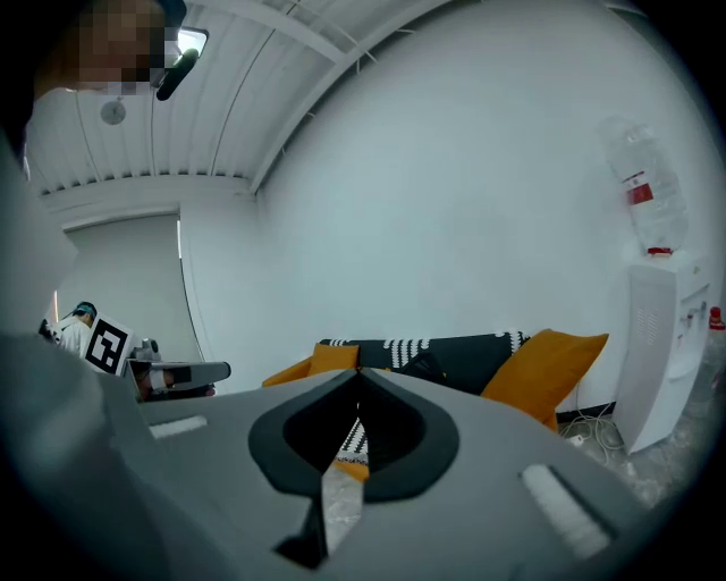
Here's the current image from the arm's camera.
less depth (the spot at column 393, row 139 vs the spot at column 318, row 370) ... The spot at column 393, row 139.
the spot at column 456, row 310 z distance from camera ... 0.89 m.
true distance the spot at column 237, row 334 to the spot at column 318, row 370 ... 1.16 m.
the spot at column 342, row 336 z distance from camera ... 1.52 m.
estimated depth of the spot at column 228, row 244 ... 1.86 m.
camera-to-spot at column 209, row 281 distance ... 1.64 m.
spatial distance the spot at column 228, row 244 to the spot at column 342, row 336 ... 1.86 m.
